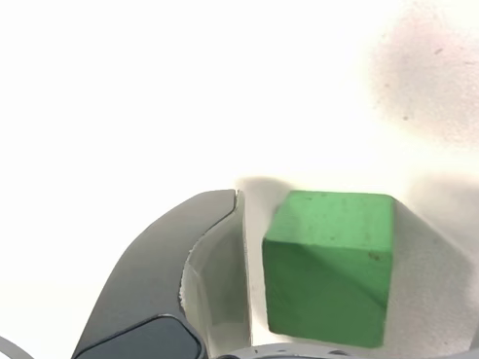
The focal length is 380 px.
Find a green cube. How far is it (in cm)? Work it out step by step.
Pixel: (328, 239)
Opposite edges: (264, 265), (390, 271)
Size in the image = √((390 - 264)² + (271 - 265)²) = 126 px
True size ≈ 3.7 cm
Depth = focal length × true size / size in the image = 380 × 3.7 / 126 = 11.2 cm
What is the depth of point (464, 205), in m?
0.131
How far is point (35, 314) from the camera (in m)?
0.264
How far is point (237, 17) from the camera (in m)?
0.126
